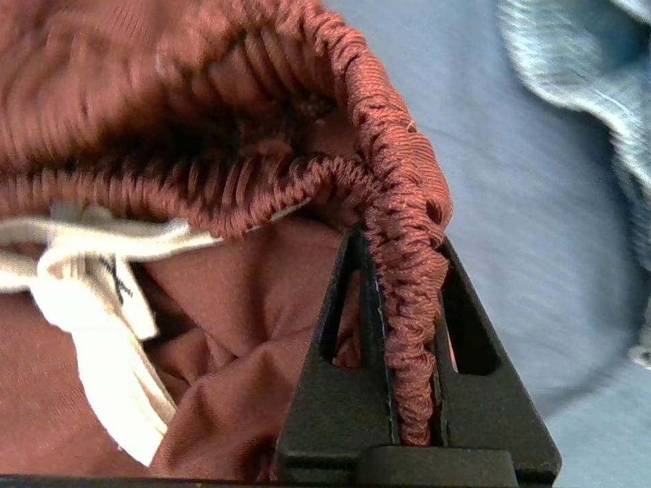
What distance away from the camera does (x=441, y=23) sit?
226 mm

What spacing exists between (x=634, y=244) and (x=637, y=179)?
0.126ft

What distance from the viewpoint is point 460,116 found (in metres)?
0.230

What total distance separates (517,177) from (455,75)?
0.065 m

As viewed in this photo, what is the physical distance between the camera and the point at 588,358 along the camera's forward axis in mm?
246

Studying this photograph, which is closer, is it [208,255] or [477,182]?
[208,255]

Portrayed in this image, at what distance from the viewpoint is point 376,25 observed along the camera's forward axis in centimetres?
22.2

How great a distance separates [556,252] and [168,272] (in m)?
0.205

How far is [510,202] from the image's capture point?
0.238 meters

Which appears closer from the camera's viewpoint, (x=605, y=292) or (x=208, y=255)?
(x=208, y=255)

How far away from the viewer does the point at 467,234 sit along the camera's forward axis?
23.4 cm

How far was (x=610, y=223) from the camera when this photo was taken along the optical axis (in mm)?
245

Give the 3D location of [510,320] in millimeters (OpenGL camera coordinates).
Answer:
(104, -43, -240)

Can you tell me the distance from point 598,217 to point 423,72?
0.131 m

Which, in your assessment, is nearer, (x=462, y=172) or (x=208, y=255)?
(x=208, y=255)

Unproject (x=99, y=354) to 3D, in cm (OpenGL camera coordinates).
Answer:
(-8.1, -4.0, -16.4)

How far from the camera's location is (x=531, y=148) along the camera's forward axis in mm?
237

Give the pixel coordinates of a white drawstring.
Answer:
(89,271)
